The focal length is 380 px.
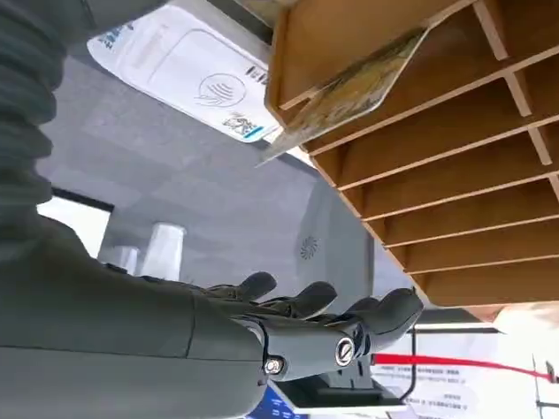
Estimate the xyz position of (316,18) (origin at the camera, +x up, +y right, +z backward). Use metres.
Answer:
(0.104, 0.020, -0.207)

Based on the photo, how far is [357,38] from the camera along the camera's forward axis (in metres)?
0.178

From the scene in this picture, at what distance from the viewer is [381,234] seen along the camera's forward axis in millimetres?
247

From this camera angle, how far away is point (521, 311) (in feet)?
1.582

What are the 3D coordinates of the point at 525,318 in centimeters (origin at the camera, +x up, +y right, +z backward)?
(-14.5, 32.6, -47.9)

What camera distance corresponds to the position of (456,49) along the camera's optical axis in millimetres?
170

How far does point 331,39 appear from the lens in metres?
0.191

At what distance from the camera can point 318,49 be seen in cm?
19.4

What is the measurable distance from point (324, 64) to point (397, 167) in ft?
0.214

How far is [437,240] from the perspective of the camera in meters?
0.248

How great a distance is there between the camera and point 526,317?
1.570ft

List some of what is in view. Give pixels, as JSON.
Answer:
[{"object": "box", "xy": [497, 157]}, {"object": "wave sign", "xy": [188, 72]}]
